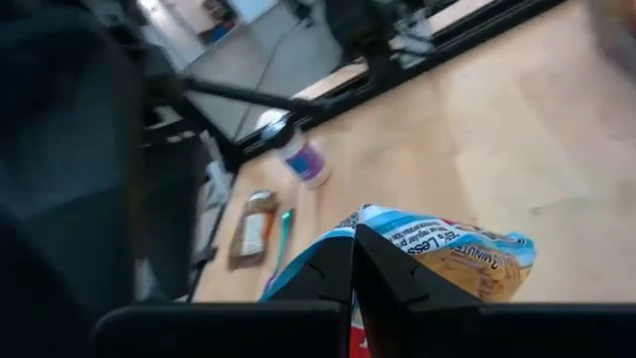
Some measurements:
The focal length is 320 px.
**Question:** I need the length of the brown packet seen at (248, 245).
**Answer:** 12.4 centimetres.

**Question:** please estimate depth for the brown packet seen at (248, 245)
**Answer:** 47.5 centimetres.

